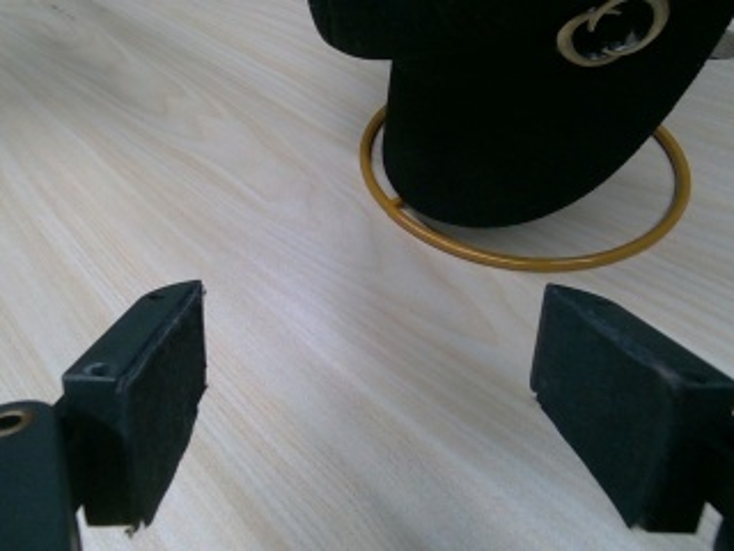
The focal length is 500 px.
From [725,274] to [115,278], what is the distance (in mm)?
260

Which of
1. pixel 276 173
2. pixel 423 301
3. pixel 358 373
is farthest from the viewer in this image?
pixel 276 173

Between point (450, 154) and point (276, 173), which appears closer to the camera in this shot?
point (450, 154)

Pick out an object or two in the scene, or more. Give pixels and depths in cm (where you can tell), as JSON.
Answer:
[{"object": "ring", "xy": [524, 253]}, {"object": "cap", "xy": [510, 104], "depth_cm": 15.7}, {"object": "gold emblem", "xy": [611, 28], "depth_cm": 12.6}]

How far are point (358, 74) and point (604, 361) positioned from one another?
0.28 m

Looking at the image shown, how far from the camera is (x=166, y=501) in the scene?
15.7cm

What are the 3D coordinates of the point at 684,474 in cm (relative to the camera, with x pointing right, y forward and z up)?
(4.3, 7.2, -2.7)

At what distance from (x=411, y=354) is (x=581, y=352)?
10.6cm

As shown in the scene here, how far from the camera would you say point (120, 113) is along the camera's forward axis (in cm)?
30.4

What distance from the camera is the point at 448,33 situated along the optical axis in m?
0.14

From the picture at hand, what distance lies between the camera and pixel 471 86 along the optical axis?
16.2cm

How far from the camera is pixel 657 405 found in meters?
0.07

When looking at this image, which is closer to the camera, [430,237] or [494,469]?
[494,469]

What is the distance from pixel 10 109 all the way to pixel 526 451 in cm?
36.6

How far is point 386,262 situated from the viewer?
0.726 ft

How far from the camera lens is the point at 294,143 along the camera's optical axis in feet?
0.92

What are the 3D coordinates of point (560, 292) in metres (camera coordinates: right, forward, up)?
(0.036, 0.097, -0.003)

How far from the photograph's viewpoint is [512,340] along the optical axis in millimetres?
196
